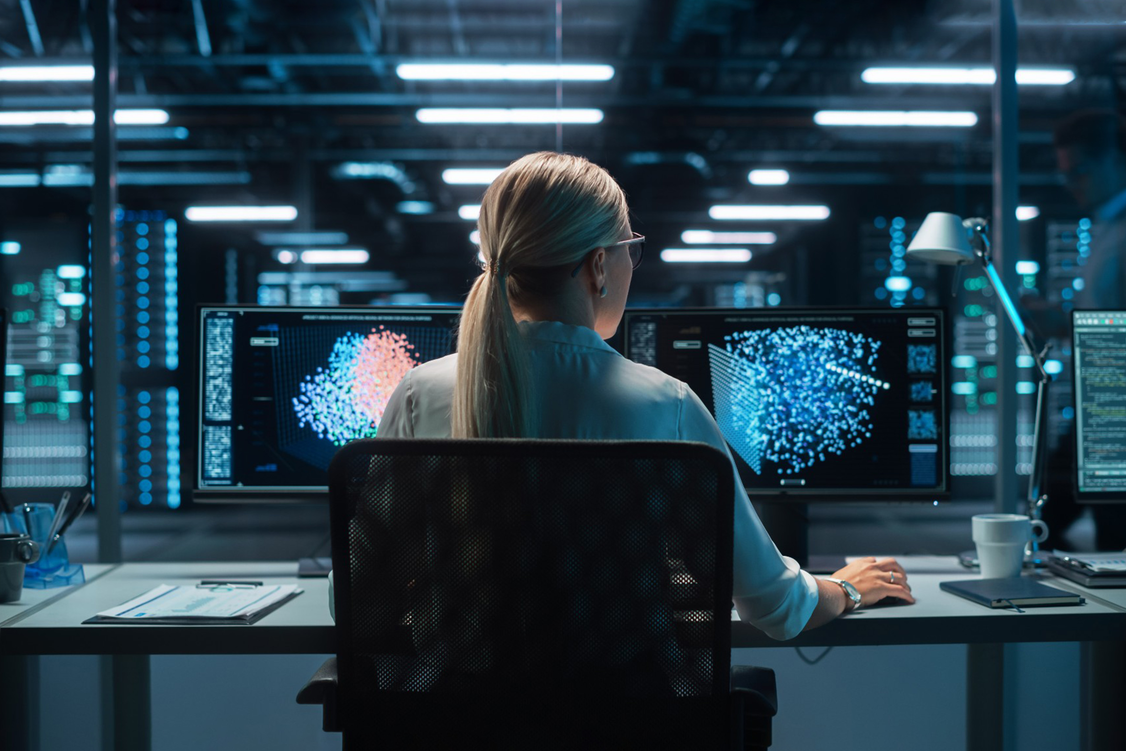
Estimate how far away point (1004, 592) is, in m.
1.297
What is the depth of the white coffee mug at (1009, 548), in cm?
145.9
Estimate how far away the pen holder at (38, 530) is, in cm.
150.8
